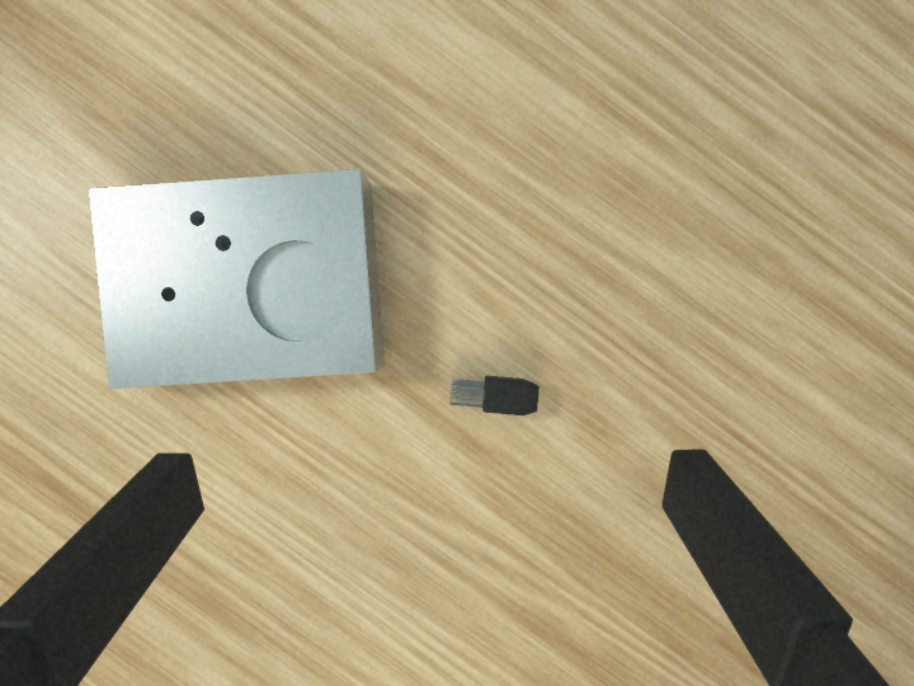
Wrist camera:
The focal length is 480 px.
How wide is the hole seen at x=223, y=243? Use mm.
around 7 mm

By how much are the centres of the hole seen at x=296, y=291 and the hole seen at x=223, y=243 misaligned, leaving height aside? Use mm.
around 36 mm

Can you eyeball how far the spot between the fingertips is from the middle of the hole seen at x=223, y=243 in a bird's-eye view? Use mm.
around 113 mm

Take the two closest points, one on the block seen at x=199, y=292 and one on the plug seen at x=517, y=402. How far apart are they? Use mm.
around 31 mm

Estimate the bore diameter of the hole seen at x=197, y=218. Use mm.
around 6 mm

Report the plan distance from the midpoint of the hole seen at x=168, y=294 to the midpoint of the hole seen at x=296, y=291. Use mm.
around 53 mm

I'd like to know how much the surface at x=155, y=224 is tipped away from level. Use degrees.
around 0°

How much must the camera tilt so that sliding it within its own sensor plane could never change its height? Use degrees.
around 3°

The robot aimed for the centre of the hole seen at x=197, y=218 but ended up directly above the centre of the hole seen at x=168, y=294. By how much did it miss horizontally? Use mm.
around 33 mm

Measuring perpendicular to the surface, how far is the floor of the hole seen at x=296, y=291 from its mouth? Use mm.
around 4 mm

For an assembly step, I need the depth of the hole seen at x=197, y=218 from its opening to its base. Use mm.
around 8 mm

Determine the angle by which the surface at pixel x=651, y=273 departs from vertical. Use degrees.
around 90°

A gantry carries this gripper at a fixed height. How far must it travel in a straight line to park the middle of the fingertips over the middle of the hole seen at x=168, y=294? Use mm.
around 124 mm

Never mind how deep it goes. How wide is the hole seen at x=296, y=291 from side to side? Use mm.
around 41 mm

